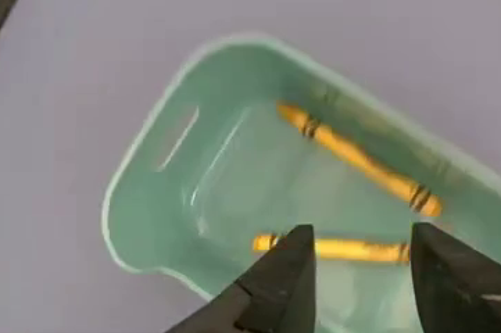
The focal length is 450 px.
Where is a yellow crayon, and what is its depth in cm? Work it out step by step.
Location: (405, 189)
Edge pixels: (280, 104), (441, 212)
Apparent span = √((441 − 280)² + (212 − 104)²) = 194 px
Real span ≈ 9.2 cm
Distance = focal length × real span / apparent span = 450 × 9.2 / 194 = 21.3 cm
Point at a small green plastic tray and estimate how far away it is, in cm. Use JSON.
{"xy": [224, 178], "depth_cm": 22.7}
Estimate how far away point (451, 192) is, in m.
0.203
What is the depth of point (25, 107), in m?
0.244
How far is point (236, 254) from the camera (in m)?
0.225
